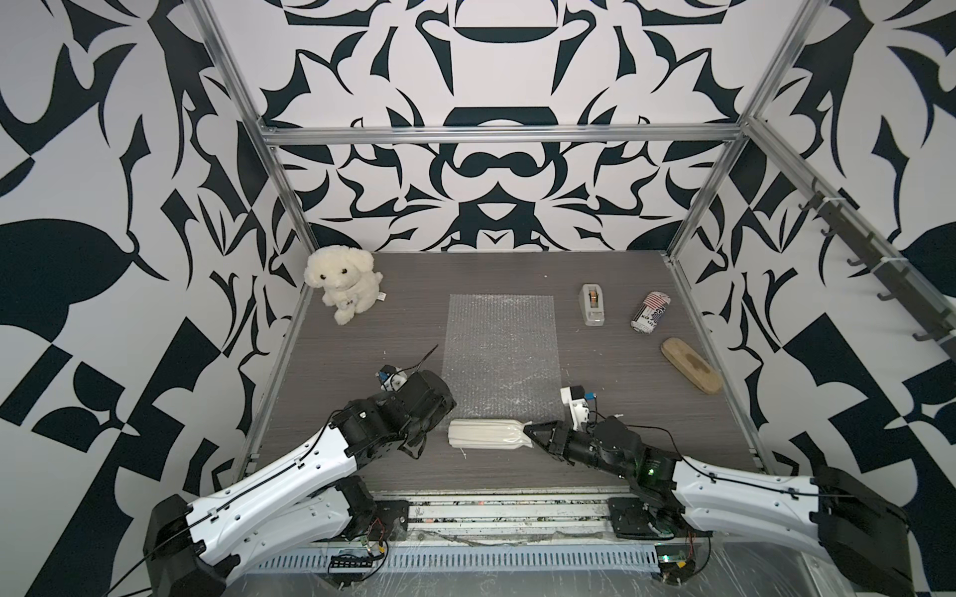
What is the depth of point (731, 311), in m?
1.010
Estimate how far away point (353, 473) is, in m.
0.522
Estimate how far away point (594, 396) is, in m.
0.757
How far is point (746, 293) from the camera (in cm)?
94.6
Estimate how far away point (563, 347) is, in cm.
101.0
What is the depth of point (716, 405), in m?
0.917
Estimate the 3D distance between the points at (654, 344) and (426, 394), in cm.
71.4
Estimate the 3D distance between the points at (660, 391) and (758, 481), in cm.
41.3
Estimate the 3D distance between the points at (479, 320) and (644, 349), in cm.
45.1
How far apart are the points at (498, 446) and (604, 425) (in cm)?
27.0
